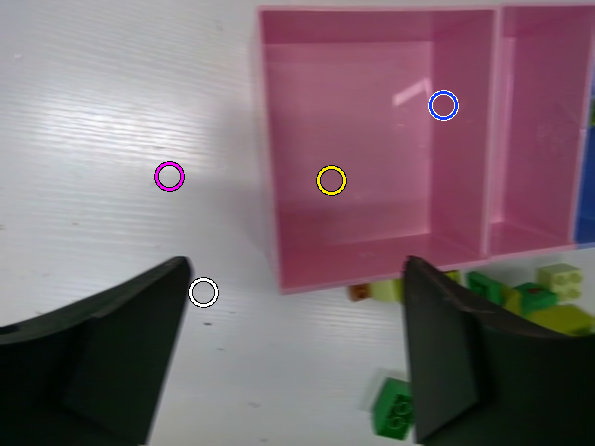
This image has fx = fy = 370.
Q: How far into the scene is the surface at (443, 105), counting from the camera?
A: 28.2 centimetres
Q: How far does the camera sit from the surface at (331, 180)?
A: 29.4 centimetres
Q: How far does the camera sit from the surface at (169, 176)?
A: 27.1 centimetres
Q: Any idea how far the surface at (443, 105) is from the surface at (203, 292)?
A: 24.0 centimetres
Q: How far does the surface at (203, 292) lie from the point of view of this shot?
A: 29.5 centimetres
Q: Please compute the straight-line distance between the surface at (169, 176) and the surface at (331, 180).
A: 12.5 centimetres
